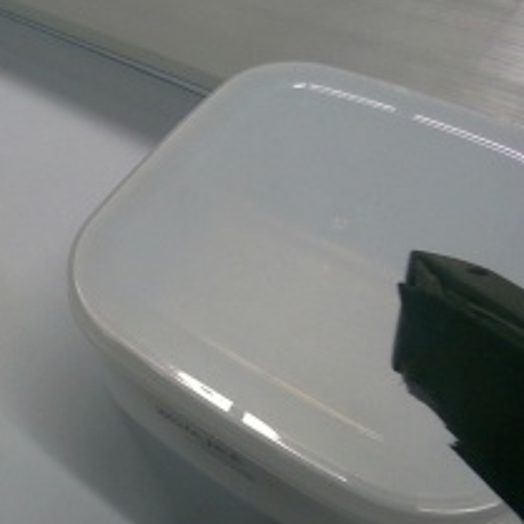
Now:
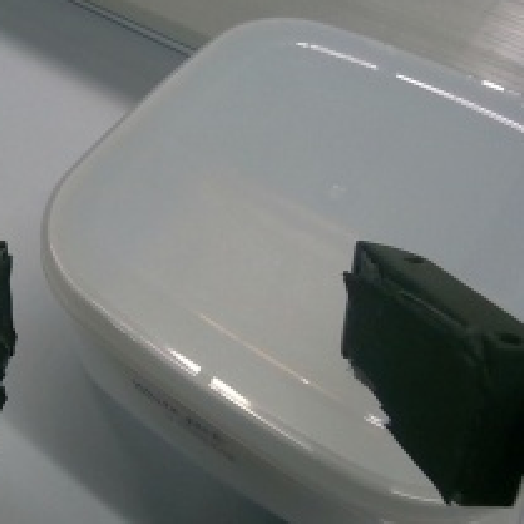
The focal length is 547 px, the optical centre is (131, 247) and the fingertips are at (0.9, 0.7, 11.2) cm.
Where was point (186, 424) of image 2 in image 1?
[216, 453]
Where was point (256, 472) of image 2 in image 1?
[289, 499]
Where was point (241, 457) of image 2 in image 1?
[276, 486]
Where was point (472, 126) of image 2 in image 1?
[474, 157]
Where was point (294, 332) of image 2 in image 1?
[318, 361]
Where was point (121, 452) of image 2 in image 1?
[151, 477]
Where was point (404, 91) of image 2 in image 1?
[409, 126]
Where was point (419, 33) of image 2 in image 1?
[426, 64]
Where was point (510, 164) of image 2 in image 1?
[509, 190]
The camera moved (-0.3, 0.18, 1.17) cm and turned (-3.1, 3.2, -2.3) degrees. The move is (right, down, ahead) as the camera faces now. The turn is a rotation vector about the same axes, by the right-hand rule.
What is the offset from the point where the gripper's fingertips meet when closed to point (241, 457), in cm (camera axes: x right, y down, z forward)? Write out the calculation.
Match in image 1: (276, 486)
Lens distortion: small
With the camera's turn undone = (276, 486) rotated by (3.1, -3.2, 2.3) degrees = (232, 454)
Parallax in x = 232 - 241 = -9 px, too small to triangulate
Estimated depth ≈ 13.9 cm
Right of the camera = (x - centre x) · depth / focal length = (241 - 131) · 13.9 / 547 = 2.8 cm
Down from the camera = (y - centre y) · depth / focal length = (457 - 247) · 13.9 / 547 = 5.3 cm
From the fingertips = (right, down, depth) - fingertips = (2.8, 5.3, 13.9) - (0.9, 0.7, 11.2) = (1.9, 4.6, 2.7) cm
Between the fingers? no
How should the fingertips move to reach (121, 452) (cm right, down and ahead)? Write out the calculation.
Match in image 1: (151, 477)
Lens distortion: small
With the camera's turn undone = (151, 477) rotated by (3.1, -3.2, 2.3) degrees = (112, 443)
Parallax in x = 112 - 121 = -9 px, too small to triangulate
Estimated depth ≈ 16.1 cm
Right of the camera = (x - centre x) · depth / focal length = (121 - 131) · 16.1 / 547 = -0.3 cm
Down from the camera = (y - centre y) · depth / focal length = (452 - 247) · 16.1 / 547 = 6.0 cm
From the fingertips = (right, down, depth) - fingertips = (-0.3, 6.0, 16.1) - (0.9, 0.7, 11.2) = (-1.2, 5.3, 4.9) cm
Between the fingers? no
